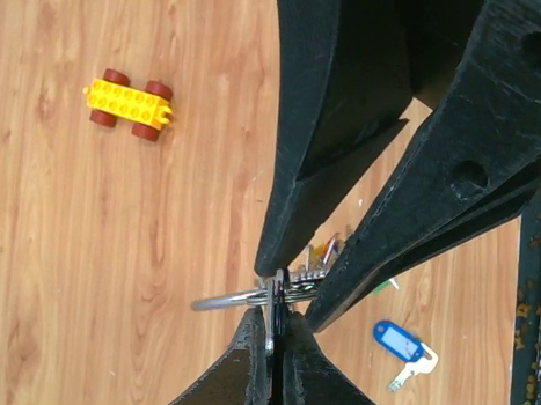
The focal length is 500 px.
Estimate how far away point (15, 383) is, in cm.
62.2
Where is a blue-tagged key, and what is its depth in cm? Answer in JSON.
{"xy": [403, 345], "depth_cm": 44.2}
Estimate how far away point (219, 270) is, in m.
0.52
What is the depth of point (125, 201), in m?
0.57
